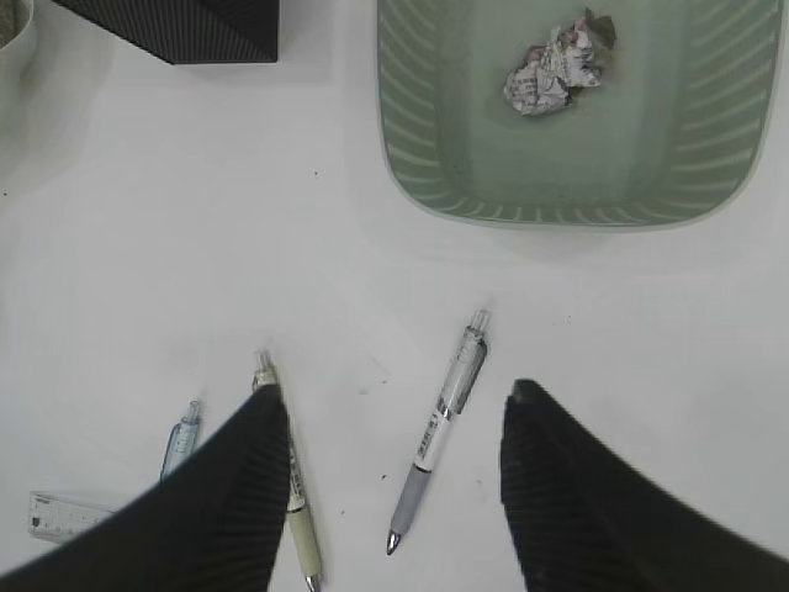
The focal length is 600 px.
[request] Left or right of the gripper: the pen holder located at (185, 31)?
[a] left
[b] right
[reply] a
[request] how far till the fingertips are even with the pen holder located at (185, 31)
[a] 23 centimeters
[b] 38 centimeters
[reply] a
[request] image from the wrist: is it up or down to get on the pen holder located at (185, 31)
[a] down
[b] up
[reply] b
